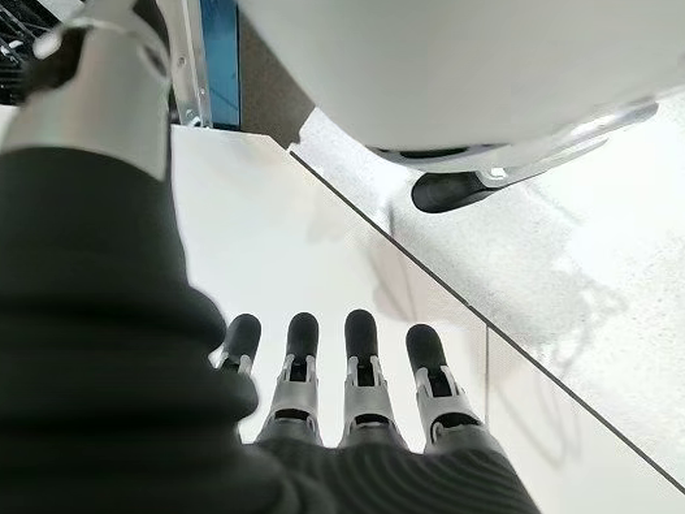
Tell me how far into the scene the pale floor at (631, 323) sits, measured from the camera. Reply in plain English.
The camera is separated from the pale floor at (631, 323) by 56.8 cm.
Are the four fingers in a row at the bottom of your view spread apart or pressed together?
Spread apart
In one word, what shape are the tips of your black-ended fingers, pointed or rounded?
Rounded
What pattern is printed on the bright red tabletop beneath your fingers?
The tabletop is white and plain.
